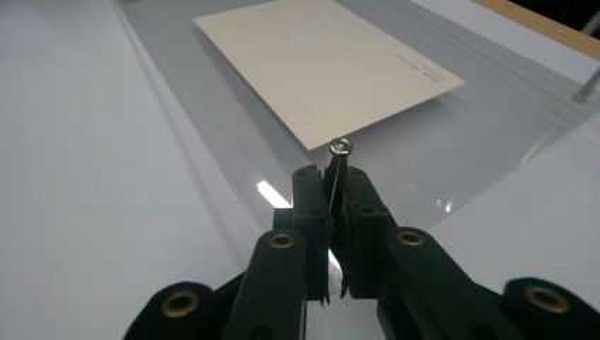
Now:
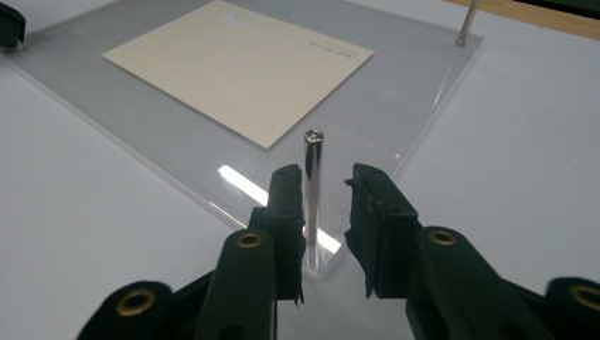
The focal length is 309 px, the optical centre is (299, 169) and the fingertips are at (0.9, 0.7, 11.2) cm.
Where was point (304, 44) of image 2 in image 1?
[390, 55]
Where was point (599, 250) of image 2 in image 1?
out of view
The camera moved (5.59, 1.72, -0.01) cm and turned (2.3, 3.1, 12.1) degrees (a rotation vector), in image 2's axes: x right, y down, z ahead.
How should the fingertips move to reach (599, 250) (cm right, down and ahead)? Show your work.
Same point in image 1: out of view, so can't triangulate
Depth ≈ 14.1 cm
Right of the camera = (x - centre x) · depth / focal length = (599 - 299) · 14.1 / 309 = 13.7 cm
Down from the camera = (y - centre y) · depth / focal length = (250 - 169) · 14.1 / 309 = 3.7 cm
Offset = (right, down, depth) - fingertips = (13.7, 3.7, 14.1) - (0.9, 0.7, 11.2) = (12.8, 3.0, 2.9) cm
Would the fingertips close on that exact spot? no
